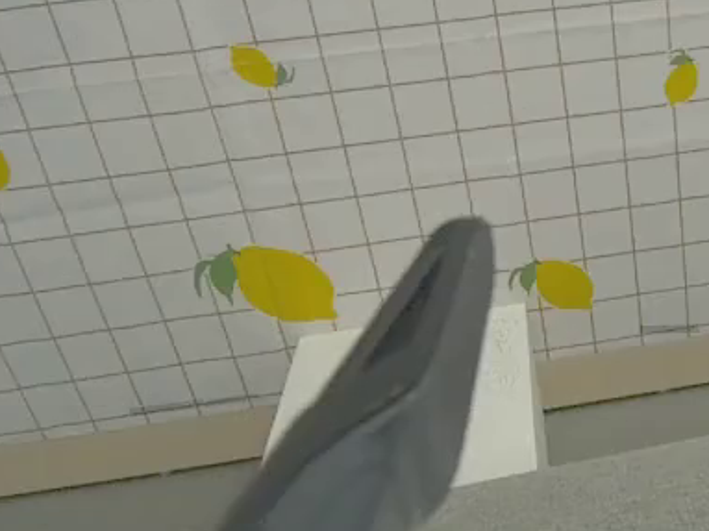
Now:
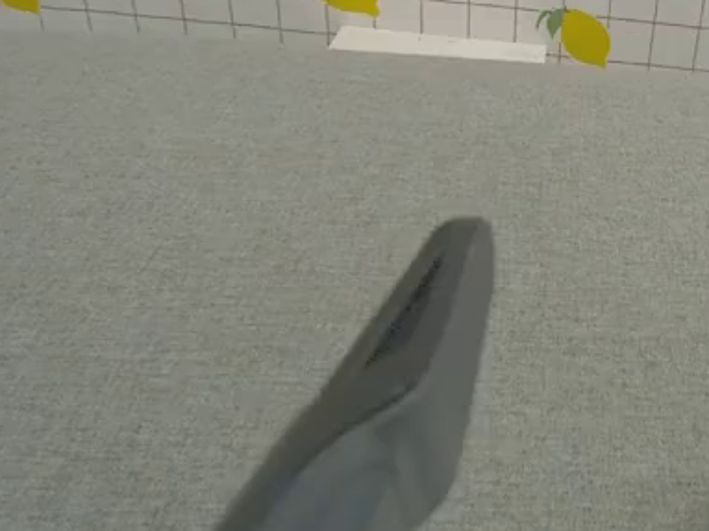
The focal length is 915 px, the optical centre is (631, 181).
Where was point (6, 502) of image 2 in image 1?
out of view
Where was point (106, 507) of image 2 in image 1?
out of view
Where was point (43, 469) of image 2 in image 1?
out of view
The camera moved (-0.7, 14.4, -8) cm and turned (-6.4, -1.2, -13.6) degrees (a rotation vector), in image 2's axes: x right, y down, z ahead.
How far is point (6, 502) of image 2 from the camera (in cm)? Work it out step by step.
Same point in image 1: out of view, so can't triangulate
Estimated depth: about 23.2 cm
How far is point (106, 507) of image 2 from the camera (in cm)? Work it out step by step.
Same point in image 1: out of view, so can't triangulate
Estimated depth: about 23.4 cm
